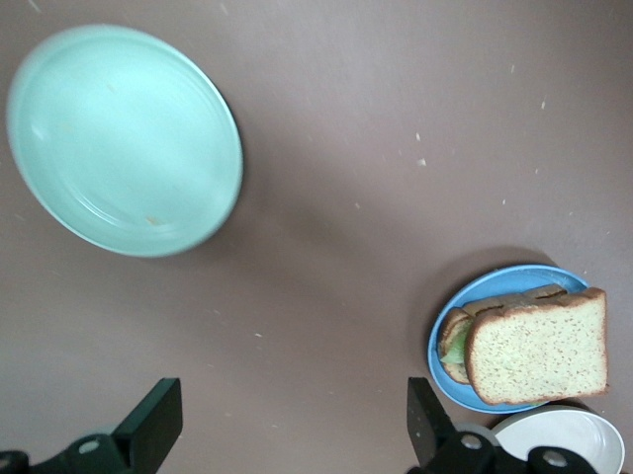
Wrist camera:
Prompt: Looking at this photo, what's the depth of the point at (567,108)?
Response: About 35.6 centimeters.

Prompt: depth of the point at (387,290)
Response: About 42.6 centimeters.

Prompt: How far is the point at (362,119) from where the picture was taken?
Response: About 35.8 centimeters.

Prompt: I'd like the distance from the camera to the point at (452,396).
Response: About 45.2 centimeters.

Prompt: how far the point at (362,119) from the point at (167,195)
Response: About 20.2 centimeters.

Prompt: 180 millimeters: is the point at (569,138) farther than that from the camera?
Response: Yes.

